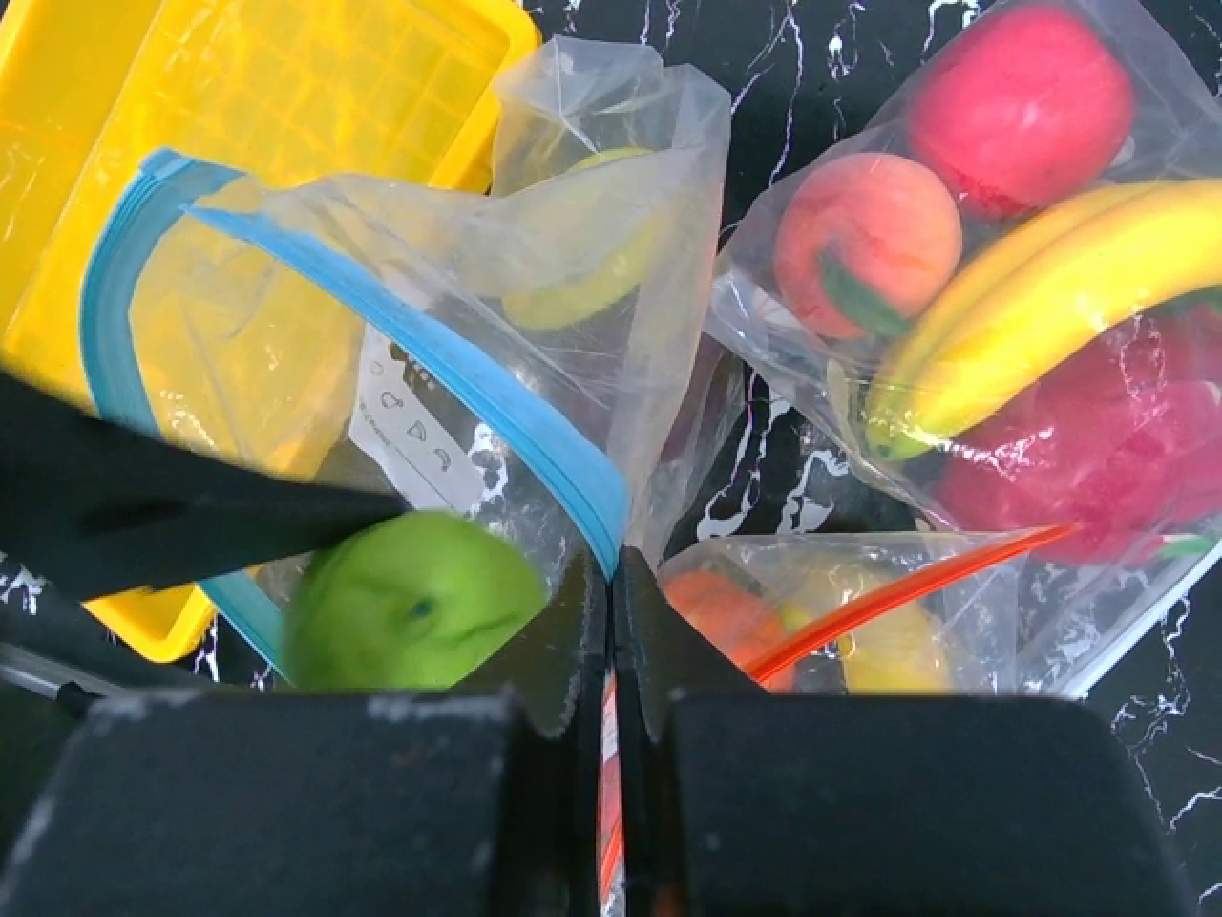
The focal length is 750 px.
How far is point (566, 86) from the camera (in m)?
0.275
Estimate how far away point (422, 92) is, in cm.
39.0
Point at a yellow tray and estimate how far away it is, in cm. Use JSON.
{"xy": [281, 90], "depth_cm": 40.5}
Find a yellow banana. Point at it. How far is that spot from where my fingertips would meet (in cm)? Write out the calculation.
Where the fingertips would meet: pixel (609, 564), depth ≈ 14.9 cm
Yellow banana: pixel (1152, 249), depth ≈ 24.5 cm
Ahead = object depth − fingertip depth = 24.5 − 14.9 = 9.6 cm
Right of the fingertips ≈ 17.9 cm
Down from the fingertips ≈ -9.1 cm
Straight-line distance = √(ahead² + right² + down²) = √(9.6² + 17.9² + (-9.1)²) = 22.3 cm
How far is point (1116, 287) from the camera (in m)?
0.247
